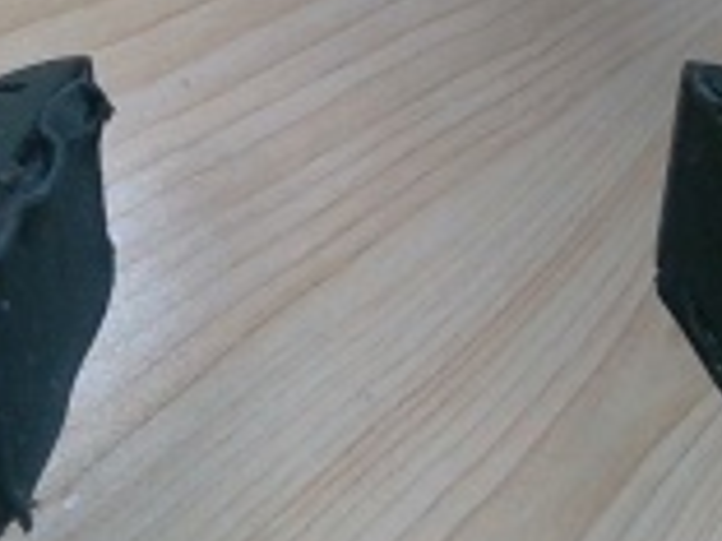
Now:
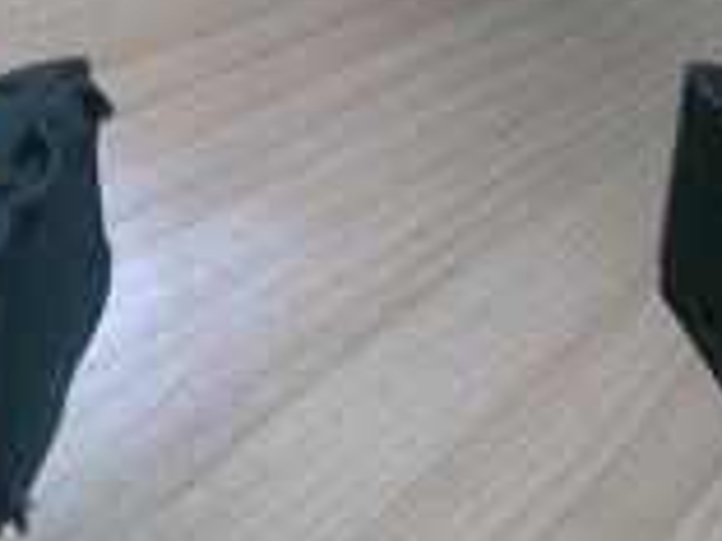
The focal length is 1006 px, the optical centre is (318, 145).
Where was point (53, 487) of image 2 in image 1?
out of view
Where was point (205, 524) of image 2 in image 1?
[85, 530]
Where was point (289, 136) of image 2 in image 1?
[189, 105]
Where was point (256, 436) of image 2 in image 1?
[145, 431]
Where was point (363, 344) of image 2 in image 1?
[267, 326]
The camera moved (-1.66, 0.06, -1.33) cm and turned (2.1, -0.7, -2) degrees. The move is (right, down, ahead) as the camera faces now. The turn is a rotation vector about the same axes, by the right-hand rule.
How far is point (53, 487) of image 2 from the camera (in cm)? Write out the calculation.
Match in image 1: out of view, so can't triangulate
Depth ≈ 15.0 cm
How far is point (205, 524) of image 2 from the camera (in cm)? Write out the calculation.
Match in image 1: (85, 530)
Lens distortion: small
Corrected for the turn = (85, 530) rotated by (-2.1, 0.7, 2) degrees = (81, 563)
Disparity in x = 81 − 205 = -124 px
Pixels from centre = 81 − 318 = -237 px
Depth = (focal length × move right − pixels from centre × move ahead) / disparity = (1006 × (-1.66) − (-237) × (-1.33)) / (-124) = (-1669.96 − 315.21) / (-124) = -1985.17 / (-124) = 16.0 cm
